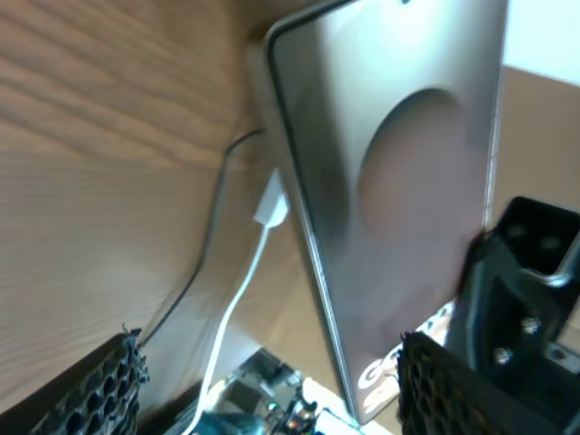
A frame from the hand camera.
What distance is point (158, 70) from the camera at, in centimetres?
26.3
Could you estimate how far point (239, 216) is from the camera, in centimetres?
49.7
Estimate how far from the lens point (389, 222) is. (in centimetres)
11.8
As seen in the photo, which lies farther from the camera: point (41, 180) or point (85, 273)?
point (85, 273)
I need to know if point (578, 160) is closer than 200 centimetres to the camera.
yes
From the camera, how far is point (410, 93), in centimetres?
9.9
